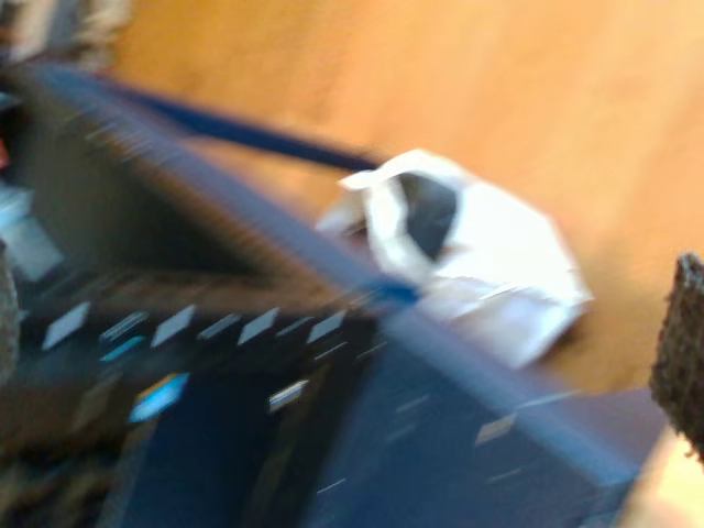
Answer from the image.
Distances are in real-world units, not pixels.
Tell me the distance between the point at (x=683, y=173) and the point at (x=474, y=23). Reply in plain English. Straight line: 0.24m.
Tell me the distance between the point at (x=380, y=129) and the point at (x=573, y=129). Reply in plain English. Straight line: 0.21m.
Tell me the distance between the point at (x=558, y=167) and the point at (x=466, y=26). Reply in plain English. Straight line: 0.17m.
distance from camera to the point at (x=539, y=237)? Reply in plain English. Maybe 0.53m.
